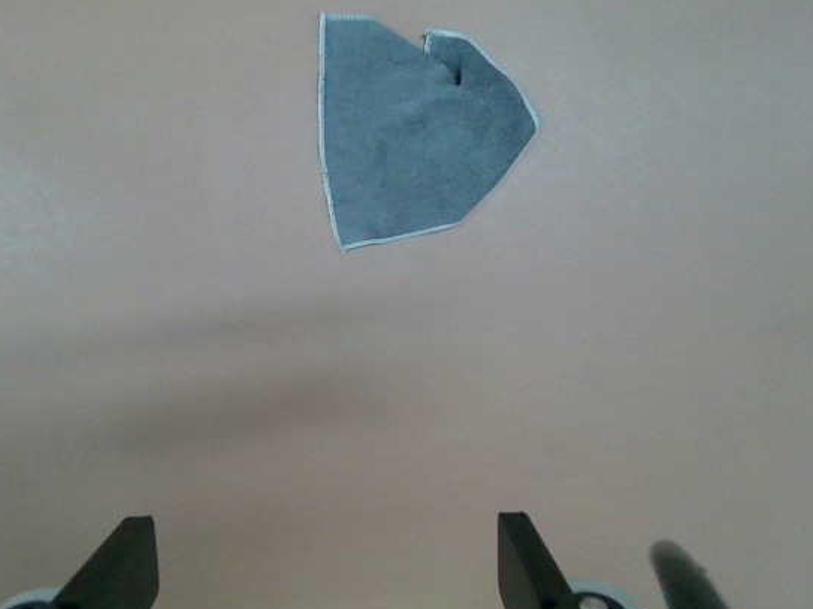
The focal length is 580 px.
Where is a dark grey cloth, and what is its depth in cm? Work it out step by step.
Pixel: (425, 129)
Edge pixels: (320, 132), (534, 132)
Size in pixels = 534 - 320 = 214 px
True size ~ 22.3 cm
Depth = focal length * true size / size in pixels = 580 * 22.3 / 214 = 60.4 cm
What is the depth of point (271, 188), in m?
0.612
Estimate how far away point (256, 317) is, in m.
0.634
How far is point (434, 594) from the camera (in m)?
0.687
